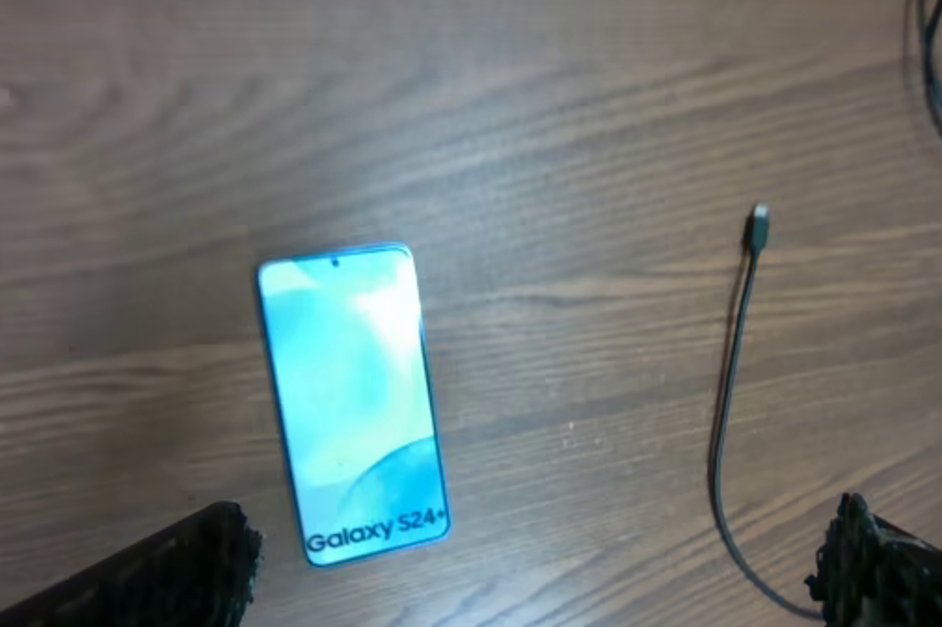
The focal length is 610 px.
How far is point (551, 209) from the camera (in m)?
0.343
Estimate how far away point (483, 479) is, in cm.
34.0
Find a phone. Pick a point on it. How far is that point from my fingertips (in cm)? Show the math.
Where the fingertips would meet: at (541, 537), depth: about 9.5 cm
Phone: at (341, 304), depth: about 30.2 cm
Ahead = object depth - fingertip depth = 30.2 - 9.5 = 20.7 cm
Right of the fingertips: about -10.2 cm
Down from the fingertips: about -4.3 cm
Straight-line distance = sqrt(ahead^2 + right^2 + down^2) = sqrt(20.7^2 + (-10.2)^2 + (-4.3)^2) = 23.5 cm
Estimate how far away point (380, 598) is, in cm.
32.6
